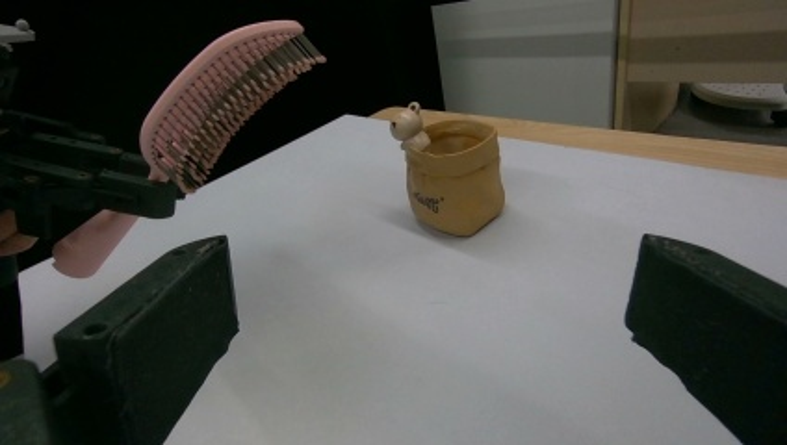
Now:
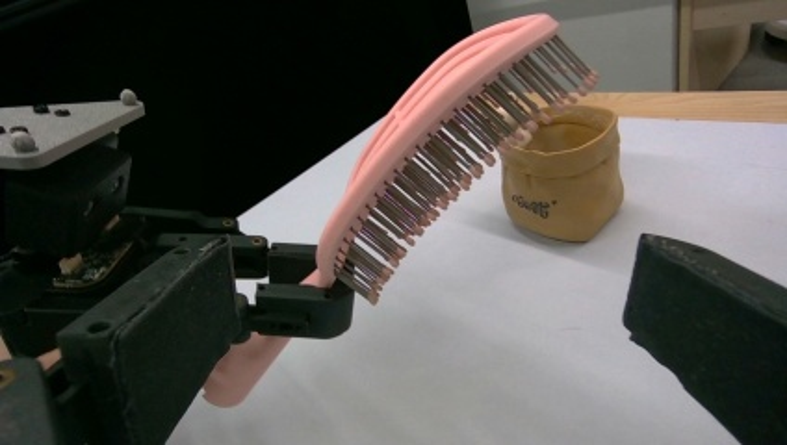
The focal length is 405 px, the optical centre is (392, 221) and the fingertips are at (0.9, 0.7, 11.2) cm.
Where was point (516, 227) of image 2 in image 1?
[418, 221]
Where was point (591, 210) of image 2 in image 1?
[473, 209]
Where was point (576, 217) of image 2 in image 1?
[461, 214]
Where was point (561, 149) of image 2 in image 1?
[447, 152]
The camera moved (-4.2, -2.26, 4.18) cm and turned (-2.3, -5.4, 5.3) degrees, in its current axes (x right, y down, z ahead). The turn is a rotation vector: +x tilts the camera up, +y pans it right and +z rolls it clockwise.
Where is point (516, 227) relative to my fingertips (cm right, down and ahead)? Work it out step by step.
Match in image 1: (418, 221)
Lens distortion: small
Corrected for the turn = (418, 221) rotated by (2.3, 5.4, -5.3) degrees = (456, 200)
Shift in x = 456 − 516 = -60 px
Pixels from centre = 456 − 392 = 64 px
Depth = (focal length × move right − pixels from centre × move ahead) / shift = (405 × (-4.2) − 64 × 4.18) / (-60) = (-1701 − 267.52) / (-60) = -1968.52 / (-60) = 32.8 cm
Right of the camera = (x − centre x) × depth / focal length = (516 − 392) × 32.8 / 405 = 10.0 cm
Down from the camera = (y − centre y) × depth / focal length = (227 − 221) × 32.8 / 405 = 0.5 cm
From the fingertips = (right, down, depth) − fingertips = (10.0, 0.5, 32.8) − (0.9, 0.7, 11.2) = (9.1, -0.2, 21.6) cm
If I closed now, would that point be between the fingertips? no
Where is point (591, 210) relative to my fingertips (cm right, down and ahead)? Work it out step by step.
Match in image 1: (473, 209)
Lens distortion: small
Corrected for the turn = (473, 209) rotated by (2.3, 5.4, -5.3) degrees = (512, 183)
Shift in x = 512 − 591 = -79 px
Pixels from centre = 512 − 392 = 120 px
Depth = (focal length × move right − pixels from centre × move ahead) / shift = (405 × (-4.2) − 120 × 4.18) / (-79) = (-1701 − 501.6) / (-79) = -2202.6 / (-79) = 27.9 cm
Right of the camera = (x − centre x) × depth / focal length = (591 − 392) × 27.9 / 405 = 13.7 cm
Down from the camera = (y − centre y) × depth / focal length = (210 − 221) × 27.9 / 405 = -0.8 cm
From the fingertips = (right, down, depth) − fingertips = (13.7, -0.8, 27.9) − (0.9, 0.7, 11.2) = (12.8, -1.5, 16.7) cm
If I closed now, would that point be between the fingertips? no
